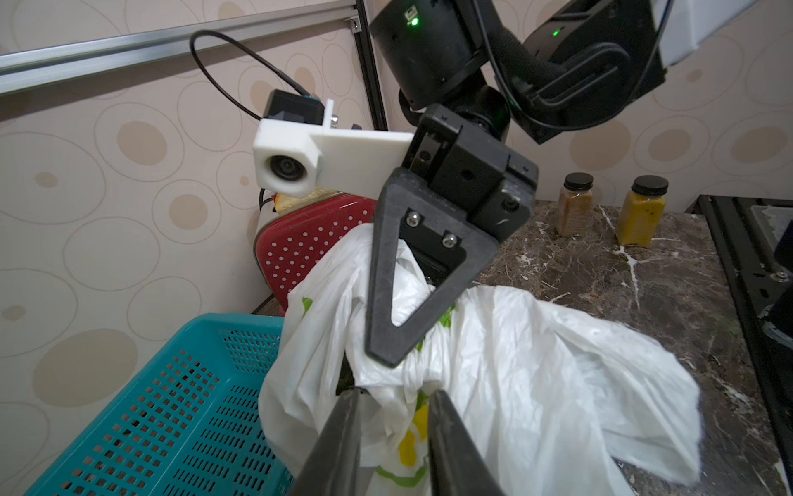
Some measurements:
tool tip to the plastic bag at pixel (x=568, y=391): 6.4 centimeters.
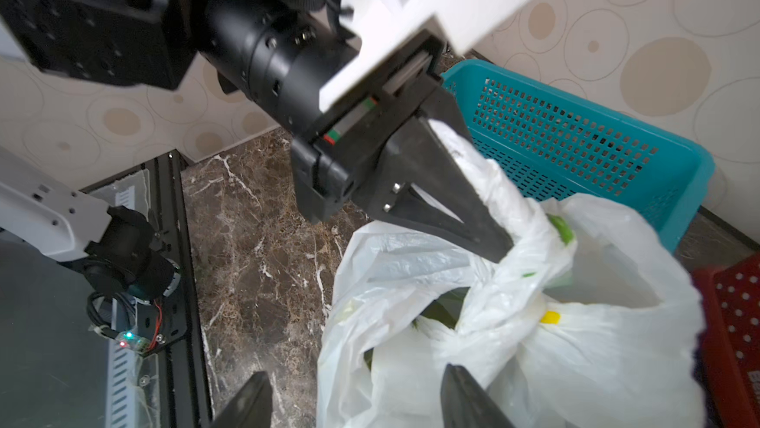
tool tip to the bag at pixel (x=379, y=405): 5.7 centimeters.
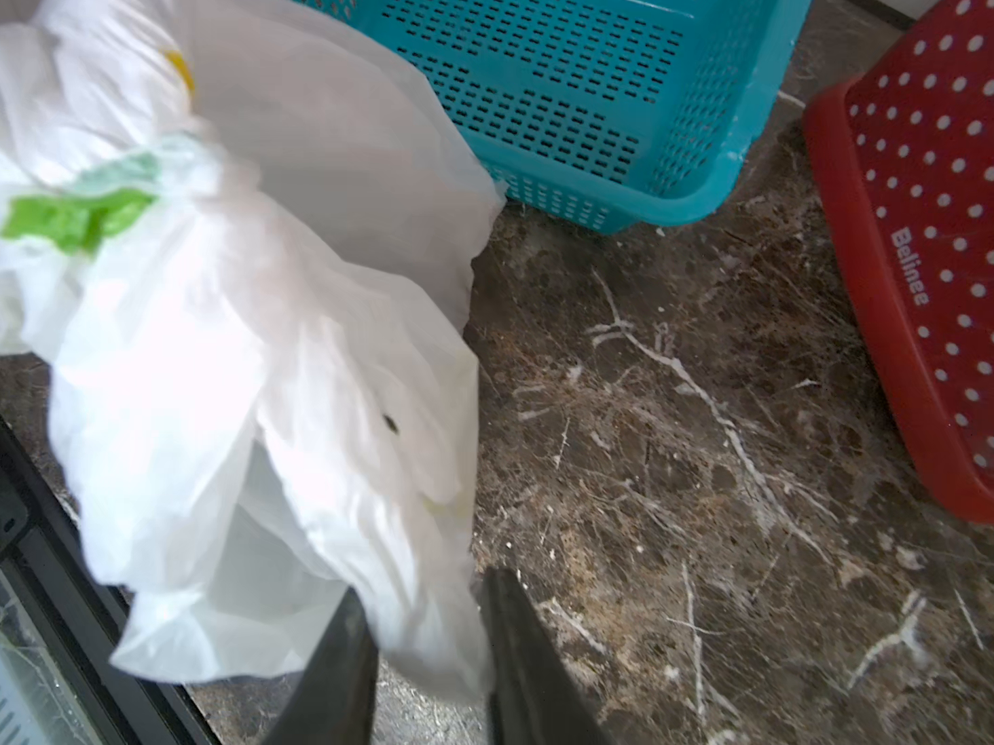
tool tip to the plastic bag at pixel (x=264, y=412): 5.4 centimeters.
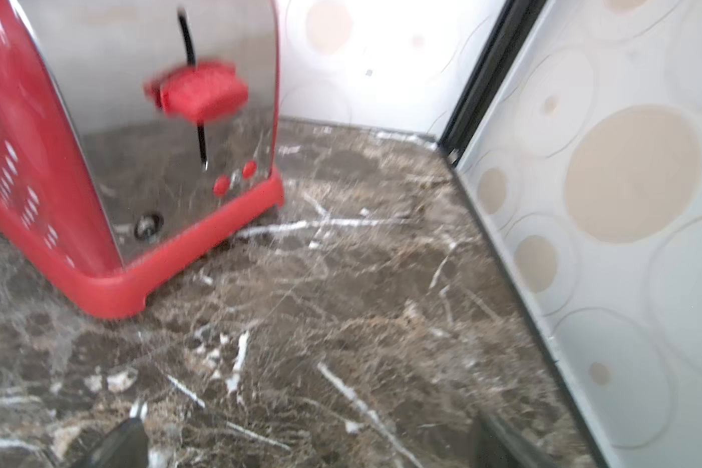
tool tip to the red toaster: 15.7 centimeters.
